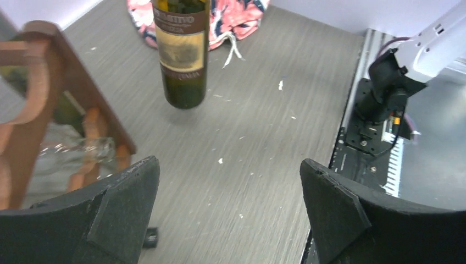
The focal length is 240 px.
The gap between the jaw tips and the bottle at (182, 16) is about 212 millimetres.
